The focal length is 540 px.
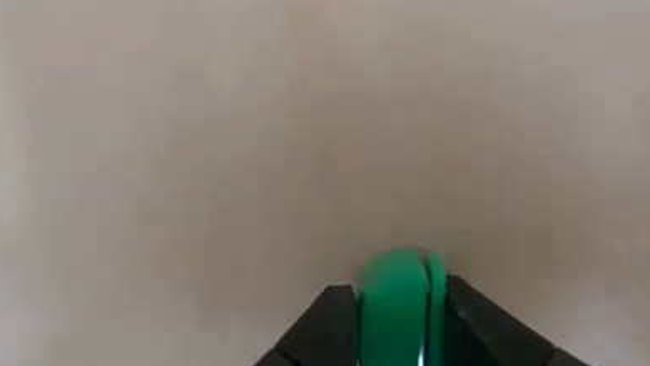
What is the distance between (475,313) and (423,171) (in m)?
0.03

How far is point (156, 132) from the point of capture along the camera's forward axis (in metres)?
0.12

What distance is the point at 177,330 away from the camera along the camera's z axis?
125 millimetres

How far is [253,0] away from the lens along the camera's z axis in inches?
4.34

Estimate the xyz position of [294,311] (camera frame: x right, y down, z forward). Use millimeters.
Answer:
(-7, 28, 118)

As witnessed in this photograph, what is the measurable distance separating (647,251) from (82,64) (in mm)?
122

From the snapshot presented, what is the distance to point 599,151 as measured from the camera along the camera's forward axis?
0.330 feet

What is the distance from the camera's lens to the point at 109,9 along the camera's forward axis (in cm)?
11.7

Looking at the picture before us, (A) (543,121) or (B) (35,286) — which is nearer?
(A) (543,121)

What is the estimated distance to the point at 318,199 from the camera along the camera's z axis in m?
0.11

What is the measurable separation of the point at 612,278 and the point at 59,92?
4.83 inches

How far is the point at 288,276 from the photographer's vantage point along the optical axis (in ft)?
0.39

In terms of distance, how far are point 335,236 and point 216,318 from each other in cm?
3.4

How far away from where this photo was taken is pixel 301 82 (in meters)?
0.11

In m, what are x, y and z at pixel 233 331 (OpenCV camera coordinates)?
(-0.021, 0.034, 0.122)

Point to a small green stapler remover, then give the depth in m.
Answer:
(391,356), 0.090 m
